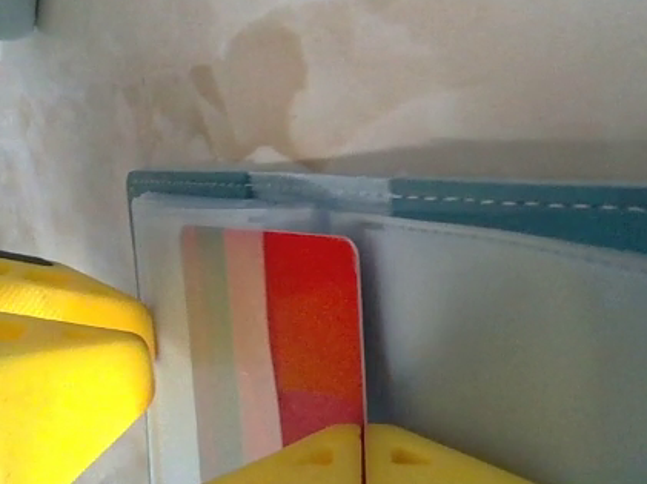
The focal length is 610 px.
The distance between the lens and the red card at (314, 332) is 10.1 centimeters.
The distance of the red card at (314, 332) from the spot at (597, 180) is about 5.1 centimeters.
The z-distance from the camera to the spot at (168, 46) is 14.0 centimeters.
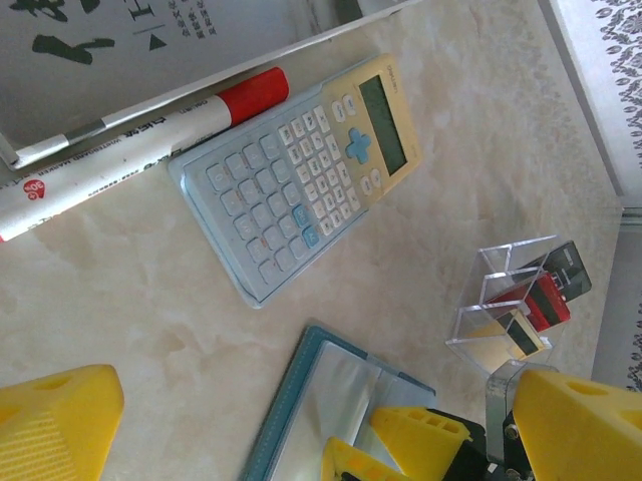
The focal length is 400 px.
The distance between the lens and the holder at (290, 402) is 22.4 centimeters.
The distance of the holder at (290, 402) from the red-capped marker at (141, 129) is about 16.1 centimeters.
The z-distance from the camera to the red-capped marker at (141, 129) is 15.5 centimeters.
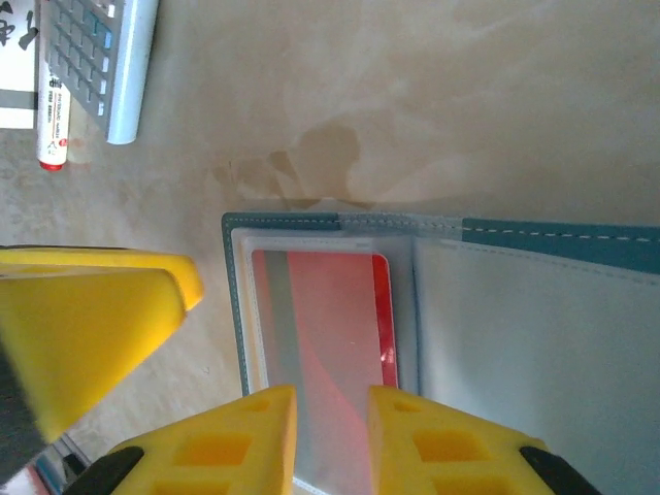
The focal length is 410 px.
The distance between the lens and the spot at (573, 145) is 8.6 centimeters.
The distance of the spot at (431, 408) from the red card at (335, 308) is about 5.1 centimeters.
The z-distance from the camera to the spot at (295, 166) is 14.0 centimeters.
